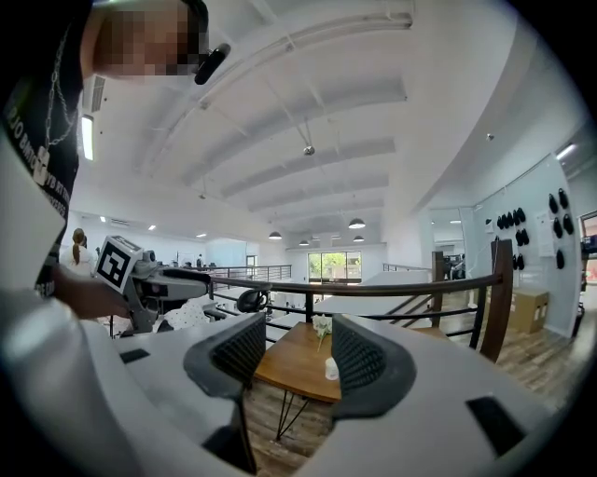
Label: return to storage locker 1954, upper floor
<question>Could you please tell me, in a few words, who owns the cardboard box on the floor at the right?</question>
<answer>Sorry, the photo can't show that.</answer>
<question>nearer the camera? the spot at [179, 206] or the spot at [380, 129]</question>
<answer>the spot at [380, 129]</answer>
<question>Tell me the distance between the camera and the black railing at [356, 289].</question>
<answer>0.93 m</answer>
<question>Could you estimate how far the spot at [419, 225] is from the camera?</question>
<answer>2.62 m</answer>
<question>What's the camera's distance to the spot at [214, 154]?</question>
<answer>2.66 m</answer>
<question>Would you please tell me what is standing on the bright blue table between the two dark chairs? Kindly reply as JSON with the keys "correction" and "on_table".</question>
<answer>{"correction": "The table is brown and looks wooden, not bright blue.", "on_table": ["a small white object", "a flower"]}</answer>
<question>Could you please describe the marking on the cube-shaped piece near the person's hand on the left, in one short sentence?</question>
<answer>It has a blocky black-and-white square marking, like a printed tracking code.</answer>
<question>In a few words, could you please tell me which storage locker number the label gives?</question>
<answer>Storage locker 1954</answer>
